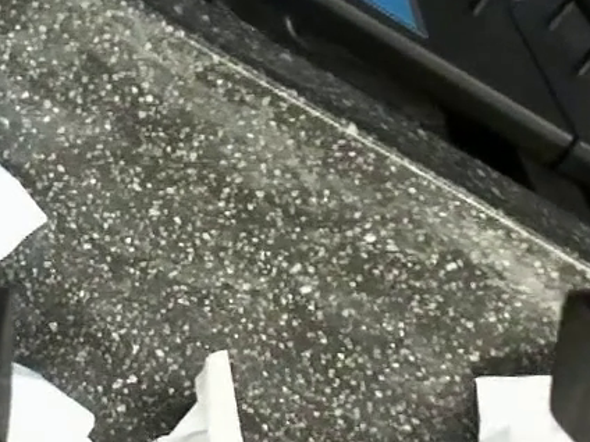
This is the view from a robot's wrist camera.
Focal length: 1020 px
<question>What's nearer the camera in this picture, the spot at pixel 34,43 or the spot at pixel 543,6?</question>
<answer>spot at pixel 34,43</answer>
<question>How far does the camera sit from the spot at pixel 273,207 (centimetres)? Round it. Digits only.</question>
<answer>37</answer>
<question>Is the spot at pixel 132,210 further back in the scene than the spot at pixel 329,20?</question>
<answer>nope</answer>
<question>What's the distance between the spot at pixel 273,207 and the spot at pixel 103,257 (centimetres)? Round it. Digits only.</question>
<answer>7</answer>
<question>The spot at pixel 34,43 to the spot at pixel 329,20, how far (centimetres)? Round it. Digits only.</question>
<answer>22</answer>
